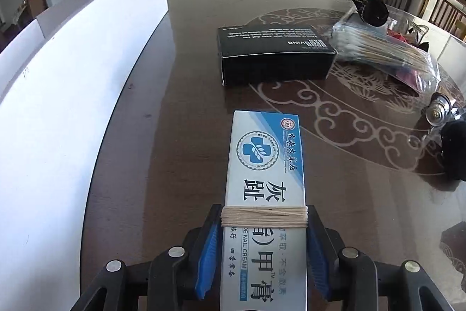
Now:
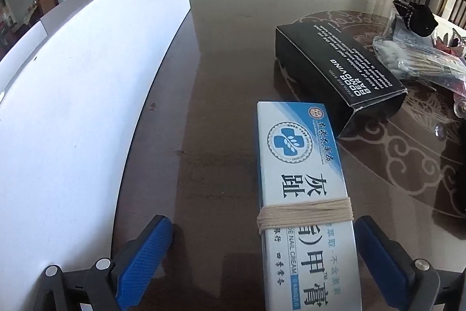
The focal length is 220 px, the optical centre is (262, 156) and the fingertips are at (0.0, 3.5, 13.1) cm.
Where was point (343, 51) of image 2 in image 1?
[291, 40]
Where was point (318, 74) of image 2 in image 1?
[266, 64]
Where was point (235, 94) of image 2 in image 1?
[208, 85]
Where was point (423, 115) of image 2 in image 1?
[361, 87]
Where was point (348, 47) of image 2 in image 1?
[296, 37]
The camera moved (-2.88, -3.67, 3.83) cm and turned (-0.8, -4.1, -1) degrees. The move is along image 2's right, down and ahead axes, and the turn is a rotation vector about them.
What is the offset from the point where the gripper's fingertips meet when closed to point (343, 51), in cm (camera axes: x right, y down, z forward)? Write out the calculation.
Same point in image 1: (291, 40)
Lens distortion: too large to triangulate
Depth by eye ≈ 14.6 cm
Right of the camera ≈ 6.2 cm
Down from the camera ≈ -8.1 cm
From the fingertips = (right, down, depth) - fingertips = (6.2, -8.1, 14.6) - (0.0, 3.5, 13.1) = (6.2, -11.6, 1.5) cm
Would closing now pinch that exact spot? no
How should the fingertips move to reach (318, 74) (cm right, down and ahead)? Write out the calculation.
Same point in image 1: (266, 64)
Lens distortion: too large to triangulate
Depth by eye ≈ 13.7 cm
Right of the camera ≈ 3.8 cm
Down from the camera ≈ -5.5 cm
From the fingertips = (right, down, depth) - fingertips = (3.8, -5.5, 13.7) - (0.0, 3.5, 13.1) = (3.8, -9.0, 0.6) cm
Would closing now pinch that exact spot? no
